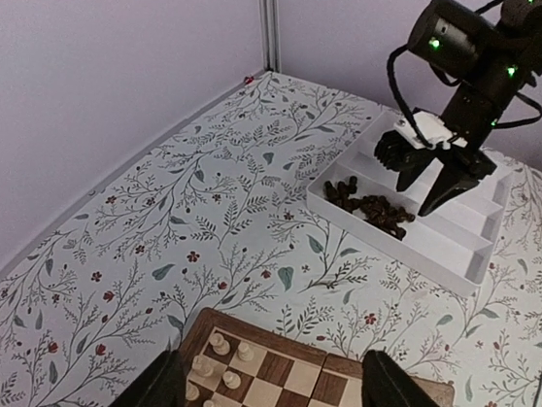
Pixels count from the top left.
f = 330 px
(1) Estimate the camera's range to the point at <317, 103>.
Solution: 665 mm
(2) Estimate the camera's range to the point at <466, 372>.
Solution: 297 mm
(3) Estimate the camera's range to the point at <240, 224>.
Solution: 459 mm
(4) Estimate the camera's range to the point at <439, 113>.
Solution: 634 mm
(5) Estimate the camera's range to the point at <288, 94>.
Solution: 692 mm
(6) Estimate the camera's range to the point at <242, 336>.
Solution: 326 mm
